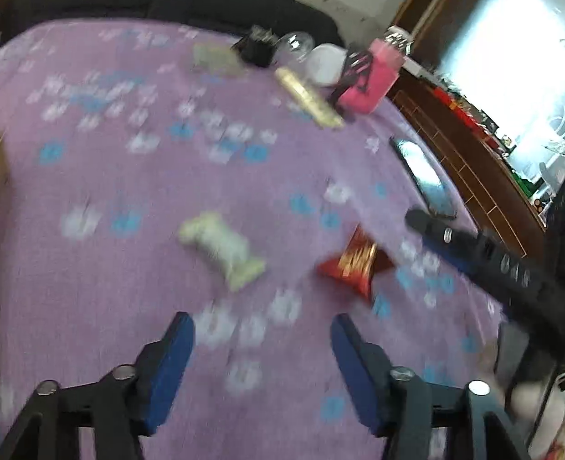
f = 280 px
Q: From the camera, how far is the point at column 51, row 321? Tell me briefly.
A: It's about 10.7 centimetres away.
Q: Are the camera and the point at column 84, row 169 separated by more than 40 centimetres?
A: Nope
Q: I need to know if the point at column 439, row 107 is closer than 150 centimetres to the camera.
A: Yep
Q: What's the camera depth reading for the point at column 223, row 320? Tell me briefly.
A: The point at column 223, row 320 sits about 15.7 centimetres away.
